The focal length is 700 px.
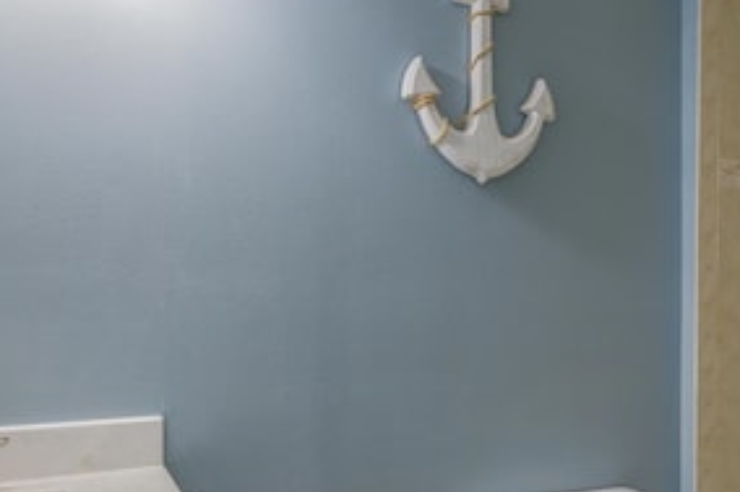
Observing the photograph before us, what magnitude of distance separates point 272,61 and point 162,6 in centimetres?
23

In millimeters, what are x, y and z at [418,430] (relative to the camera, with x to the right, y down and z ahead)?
(122, 441, 1626)

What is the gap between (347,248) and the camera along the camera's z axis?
159cm

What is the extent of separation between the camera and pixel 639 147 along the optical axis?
75.6 inches

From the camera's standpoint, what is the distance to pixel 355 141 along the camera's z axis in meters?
1.61

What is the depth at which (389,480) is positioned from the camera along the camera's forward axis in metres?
1.59

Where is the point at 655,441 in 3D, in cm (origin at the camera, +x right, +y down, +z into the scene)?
(82, 56, 189)

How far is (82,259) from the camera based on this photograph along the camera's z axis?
139cm

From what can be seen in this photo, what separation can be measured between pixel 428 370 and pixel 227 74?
0.80 metres

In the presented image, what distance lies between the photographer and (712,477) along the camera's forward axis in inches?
74.2

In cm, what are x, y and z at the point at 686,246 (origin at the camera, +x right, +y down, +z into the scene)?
(93, 0, 194)

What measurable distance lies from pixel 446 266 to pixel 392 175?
256 millimetres

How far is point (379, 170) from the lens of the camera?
163 centimetres

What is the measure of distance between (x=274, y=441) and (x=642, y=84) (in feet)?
4.54

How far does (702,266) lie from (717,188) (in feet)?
0.78

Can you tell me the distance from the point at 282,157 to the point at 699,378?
130 cm

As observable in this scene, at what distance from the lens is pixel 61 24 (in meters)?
1.39

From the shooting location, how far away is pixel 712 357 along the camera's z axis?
190 cm
